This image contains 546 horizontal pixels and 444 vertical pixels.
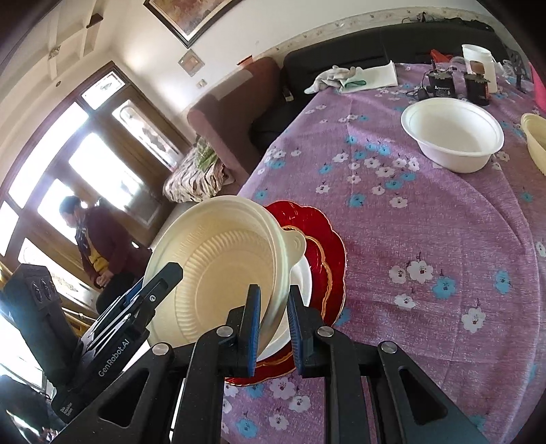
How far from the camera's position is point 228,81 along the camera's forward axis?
3.863 feet

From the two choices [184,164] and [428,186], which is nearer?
[428,186]

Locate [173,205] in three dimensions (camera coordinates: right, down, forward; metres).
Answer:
(-1.469, -0.462, 2.949)

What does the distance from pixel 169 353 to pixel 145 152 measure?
10.921 ft

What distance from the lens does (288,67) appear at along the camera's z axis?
4.133 ft

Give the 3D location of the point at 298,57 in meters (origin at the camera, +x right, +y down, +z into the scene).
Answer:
(0.219, -1.367, 1.167)

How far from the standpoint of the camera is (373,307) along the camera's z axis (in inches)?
6.56

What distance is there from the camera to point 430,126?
20.8cm

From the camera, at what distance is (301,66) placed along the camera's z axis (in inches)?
47.34

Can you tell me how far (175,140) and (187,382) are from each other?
3563 millimetres

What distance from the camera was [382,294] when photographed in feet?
0.56

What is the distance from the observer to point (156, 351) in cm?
6.1

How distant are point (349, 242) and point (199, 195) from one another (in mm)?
2059

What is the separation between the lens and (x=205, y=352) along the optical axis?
6.4 cm

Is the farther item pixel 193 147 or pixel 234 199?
pixel 193 147

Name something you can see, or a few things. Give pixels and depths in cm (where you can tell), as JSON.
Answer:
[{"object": "white plate", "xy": [302, 280]}, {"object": "counter", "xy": [427, 222], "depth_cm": 17.9}, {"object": "red scalloped plate", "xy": [324, 239], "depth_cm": 19.8}]

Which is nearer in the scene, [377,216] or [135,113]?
[377,216]
